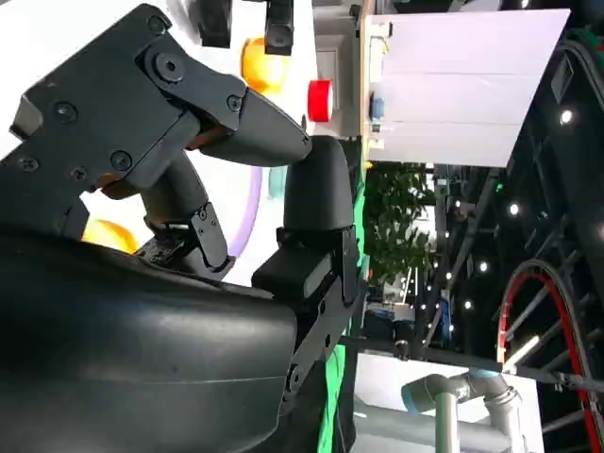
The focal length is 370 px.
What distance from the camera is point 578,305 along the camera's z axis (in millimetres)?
3522

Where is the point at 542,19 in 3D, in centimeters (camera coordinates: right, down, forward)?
(124.0, -109.3, 189.3)

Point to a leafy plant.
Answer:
(401, 245)

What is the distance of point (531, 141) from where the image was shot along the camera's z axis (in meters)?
4.01

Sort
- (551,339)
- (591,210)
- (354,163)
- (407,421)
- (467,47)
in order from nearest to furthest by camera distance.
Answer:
(354,163) < (407,421) < (467,47) < (591,210) < (551,339)

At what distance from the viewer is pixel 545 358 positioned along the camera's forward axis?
13.971ft

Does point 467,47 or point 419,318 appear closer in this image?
point 467,47

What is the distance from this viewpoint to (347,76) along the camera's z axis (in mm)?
2390

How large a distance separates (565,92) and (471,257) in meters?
2.43

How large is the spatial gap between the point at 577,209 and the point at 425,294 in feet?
7.83

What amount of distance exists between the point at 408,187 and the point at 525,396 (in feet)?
8.65

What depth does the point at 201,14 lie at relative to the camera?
0.985 ft

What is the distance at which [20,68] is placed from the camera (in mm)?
171

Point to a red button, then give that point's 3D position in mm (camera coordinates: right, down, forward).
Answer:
[321, 100], at (45, -304, 866)

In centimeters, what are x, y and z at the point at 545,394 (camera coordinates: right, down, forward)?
(269.1, 182.4, 405.9)

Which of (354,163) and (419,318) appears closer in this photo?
(354,163)

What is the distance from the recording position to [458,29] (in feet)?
6.70

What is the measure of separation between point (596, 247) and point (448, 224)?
191.7 centimetres

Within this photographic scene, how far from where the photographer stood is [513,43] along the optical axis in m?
2.01
